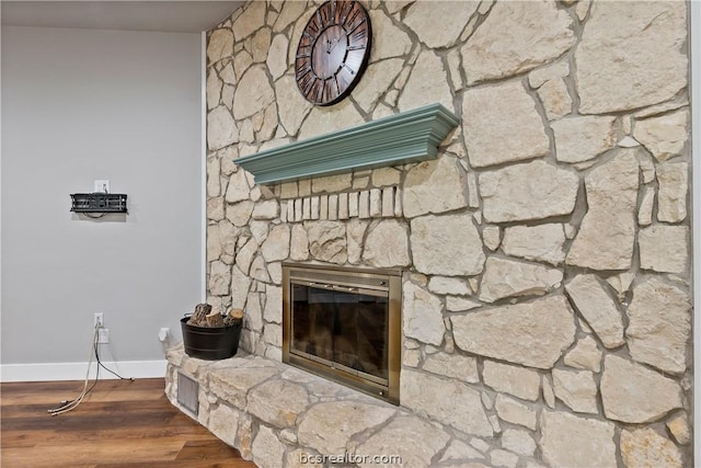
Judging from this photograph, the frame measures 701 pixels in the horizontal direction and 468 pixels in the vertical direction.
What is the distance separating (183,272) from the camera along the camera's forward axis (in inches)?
114

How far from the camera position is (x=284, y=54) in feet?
7.52

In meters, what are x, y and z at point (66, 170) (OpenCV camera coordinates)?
(-2.13, -0.48, 2.81)

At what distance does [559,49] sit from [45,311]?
3.56m

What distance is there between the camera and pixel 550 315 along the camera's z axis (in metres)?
1.27

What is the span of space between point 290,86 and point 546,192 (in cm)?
159

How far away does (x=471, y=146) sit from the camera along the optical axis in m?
1.46

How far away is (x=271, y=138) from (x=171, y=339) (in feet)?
5.71

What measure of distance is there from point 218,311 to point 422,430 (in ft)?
5.05

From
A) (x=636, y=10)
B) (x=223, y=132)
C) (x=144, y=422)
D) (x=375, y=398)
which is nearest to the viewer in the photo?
(x=636, y=10)

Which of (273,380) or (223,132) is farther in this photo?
(223,132)

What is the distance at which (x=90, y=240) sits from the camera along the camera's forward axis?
9.31 feet

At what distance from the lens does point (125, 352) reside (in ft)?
9.34

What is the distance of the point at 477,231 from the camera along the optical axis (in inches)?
56.9

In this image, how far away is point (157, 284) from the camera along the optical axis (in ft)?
9.46

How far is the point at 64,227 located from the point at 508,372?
3.13m

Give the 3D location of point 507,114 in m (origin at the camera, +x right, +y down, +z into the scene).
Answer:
(0.57, -0.44, 1.37)

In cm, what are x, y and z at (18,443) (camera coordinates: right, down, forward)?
(-173, 109, 196)

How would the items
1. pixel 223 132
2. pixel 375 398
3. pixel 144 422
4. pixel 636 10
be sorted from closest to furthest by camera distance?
1. pixel 636 10
2. pixel 375 398
3. pixel 144 422
4. pixel 223 132

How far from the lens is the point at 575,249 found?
1220 millimetres

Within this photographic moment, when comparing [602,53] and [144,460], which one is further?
[144,460]

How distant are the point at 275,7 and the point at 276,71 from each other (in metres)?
0.41
